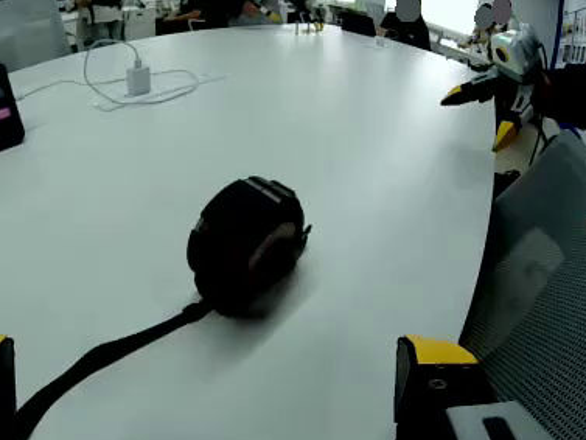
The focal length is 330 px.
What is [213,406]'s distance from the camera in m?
0.184

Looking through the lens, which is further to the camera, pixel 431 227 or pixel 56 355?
pixel 431 227

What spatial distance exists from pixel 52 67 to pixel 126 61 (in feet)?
0.813

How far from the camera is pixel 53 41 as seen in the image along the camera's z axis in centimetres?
81.5

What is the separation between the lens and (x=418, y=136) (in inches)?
22.37

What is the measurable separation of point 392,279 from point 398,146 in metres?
0.289

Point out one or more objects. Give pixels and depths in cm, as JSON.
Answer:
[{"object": "tape measure", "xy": [249, 241], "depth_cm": 19.3}]

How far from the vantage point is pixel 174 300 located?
237 millimetres

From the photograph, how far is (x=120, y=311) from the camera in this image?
217mm

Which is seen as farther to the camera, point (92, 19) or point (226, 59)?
point (92, 19)

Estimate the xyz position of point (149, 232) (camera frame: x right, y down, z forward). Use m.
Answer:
(-0.132, 0.013, 0.286)

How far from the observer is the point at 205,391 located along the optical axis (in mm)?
191

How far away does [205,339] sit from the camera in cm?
22.0

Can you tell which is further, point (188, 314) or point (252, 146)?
point (252, 146)

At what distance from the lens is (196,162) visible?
1.277ft

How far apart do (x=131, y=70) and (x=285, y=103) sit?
0.295 metres

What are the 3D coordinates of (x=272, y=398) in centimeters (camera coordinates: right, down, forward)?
(-0.7, 11.9, 19.7)

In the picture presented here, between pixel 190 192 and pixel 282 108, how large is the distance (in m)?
0.300
